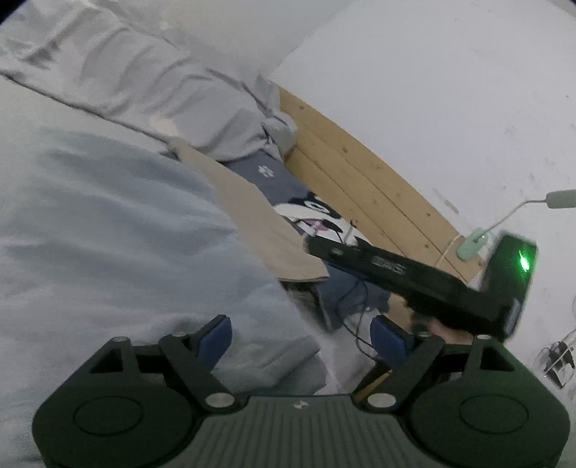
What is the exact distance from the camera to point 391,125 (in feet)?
3.224

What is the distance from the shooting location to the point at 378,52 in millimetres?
1065

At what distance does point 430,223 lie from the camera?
0.840 meters

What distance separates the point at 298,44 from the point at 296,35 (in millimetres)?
65

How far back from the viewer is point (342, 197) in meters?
1.005

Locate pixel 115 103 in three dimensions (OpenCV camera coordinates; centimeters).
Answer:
(-41.6, -32.4, 50.6)

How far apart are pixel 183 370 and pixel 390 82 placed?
1.279 m

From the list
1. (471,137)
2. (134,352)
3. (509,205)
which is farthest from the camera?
(471,137)

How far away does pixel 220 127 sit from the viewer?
0.812 m

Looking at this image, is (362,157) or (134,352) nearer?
(134,352)

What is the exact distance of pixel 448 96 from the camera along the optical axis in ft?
2.852

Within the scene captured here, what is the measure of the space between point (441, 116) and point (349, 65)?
1.756 ft

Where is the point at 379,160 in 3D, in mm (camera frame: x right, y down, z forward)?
(342, -283, 964)

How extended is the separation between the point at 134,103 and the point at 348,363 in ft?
2.728

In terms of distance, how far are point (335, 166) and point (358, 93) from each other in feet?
1.302

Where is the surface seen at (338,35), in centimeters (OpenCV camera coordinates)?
(26.3, -112.4, 120.7)

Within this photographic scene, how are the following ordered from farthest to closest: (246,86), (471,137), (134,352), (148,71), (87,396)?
(246,86) > (471,137) > (148,71) > (134,352) > (87,396)

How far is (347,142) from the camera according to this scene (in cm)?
103.6

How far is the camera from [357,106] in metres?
1.074

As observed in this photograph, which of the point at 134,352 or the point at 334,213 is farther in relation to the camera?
the point at 334,213

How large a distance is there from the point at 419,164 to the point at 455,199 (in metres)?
0.186

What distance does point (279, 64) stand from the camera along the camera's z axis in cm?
137.4

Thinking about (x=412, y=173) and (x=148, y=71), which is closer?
(x=148, y=71)
